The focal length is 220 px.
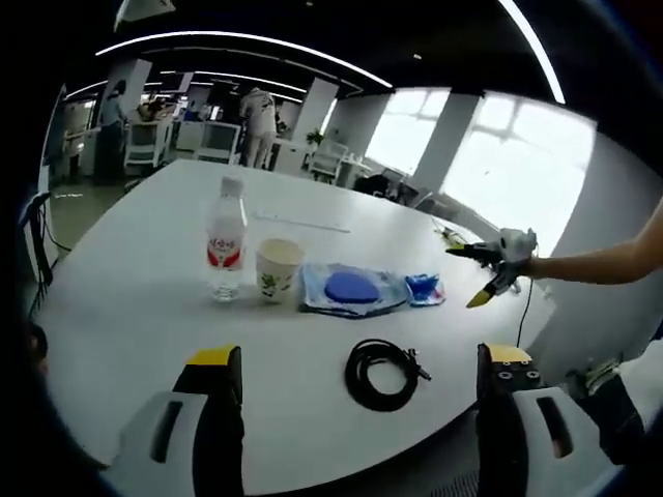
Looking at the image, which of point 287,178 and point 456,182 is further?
point 456,182

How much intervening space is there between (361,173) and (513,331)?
321.1 centimetres

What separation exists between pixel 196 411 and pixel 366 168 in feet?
11.655

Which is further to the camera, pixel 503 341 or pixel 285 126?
pixel 285 126

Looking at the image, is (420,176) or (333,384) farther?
(420,176)

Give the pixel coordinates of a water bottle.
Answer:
(226,240)

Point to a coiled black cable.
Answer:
(381, 373)

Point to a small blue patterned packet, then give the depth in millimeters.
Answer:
(425, 290), 498 millimeters

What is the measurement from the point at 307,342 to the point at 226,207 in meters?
0.203

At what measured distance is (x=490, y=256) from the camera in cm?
39.8

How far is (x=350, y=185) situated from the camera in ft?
10.483

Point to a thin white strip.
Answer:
(306, 221)

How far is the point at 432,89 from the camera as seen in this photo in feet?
9.217

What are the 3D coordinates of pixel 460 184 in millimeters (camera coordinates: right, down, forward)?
(1403, -924, 2525)

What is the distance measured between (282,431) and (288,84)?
20.899 ft

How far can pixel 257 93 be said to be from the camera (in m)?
1.854

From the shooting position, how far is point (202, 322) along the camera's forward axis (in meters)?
0.228

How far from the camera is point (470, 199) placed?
2.397 meters

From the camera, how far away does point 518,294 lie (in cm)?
84.5

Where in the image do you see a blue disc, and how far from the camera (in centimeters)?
[352,288], 40.6 centimeters

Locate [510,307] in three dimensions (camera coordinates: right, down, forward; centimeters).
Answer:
(59.9, 19.7, 66.4)

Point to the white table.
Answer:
(124, 311)

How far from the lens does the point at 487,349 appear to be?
9.2 cm
